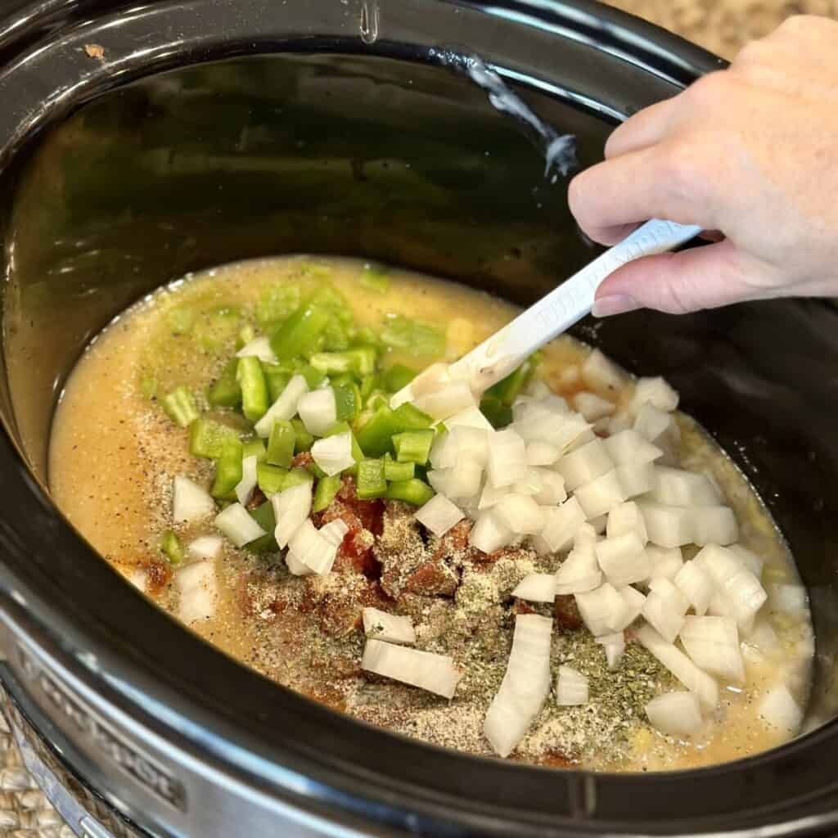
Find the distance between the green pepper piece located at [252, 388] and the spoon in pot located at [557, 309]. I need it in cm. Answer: Approx. 11.5 centimeters.
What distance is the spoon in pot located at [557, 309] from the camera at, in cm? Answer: Approx. 54.1 centimeters.
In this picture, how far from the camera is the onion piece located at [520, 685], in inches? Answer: Approx. 19.9 inches.
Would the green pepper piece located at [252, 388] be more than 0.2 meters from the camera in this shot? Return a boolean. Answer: True
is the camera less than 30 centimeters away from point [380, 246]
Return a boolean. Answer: False
